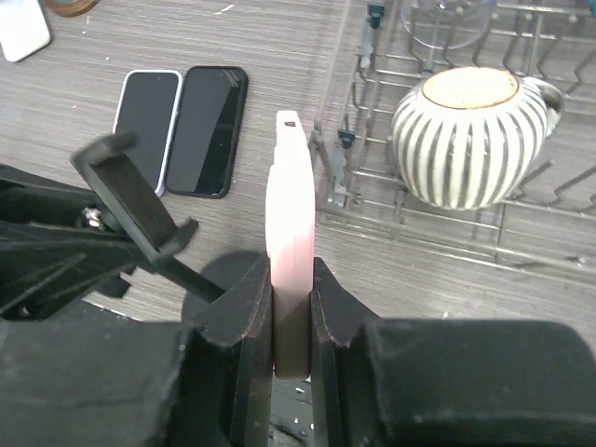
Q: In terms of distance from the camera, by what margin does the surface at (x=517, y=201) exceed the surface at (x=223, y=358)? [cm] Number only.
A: 28.9
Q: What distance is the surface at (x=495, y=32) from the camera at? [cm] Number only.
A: 35.6
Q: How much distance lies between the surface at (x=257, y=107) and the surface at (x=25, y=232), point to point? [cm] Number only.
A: 27.6
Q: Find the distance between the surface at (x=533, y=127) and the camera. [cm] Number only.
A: 21.9
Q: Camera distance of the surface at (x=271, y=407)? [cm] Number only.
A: 34.8
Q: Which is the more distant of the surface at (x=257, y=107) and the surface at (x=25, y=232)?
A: surface at (x=257, y=107)
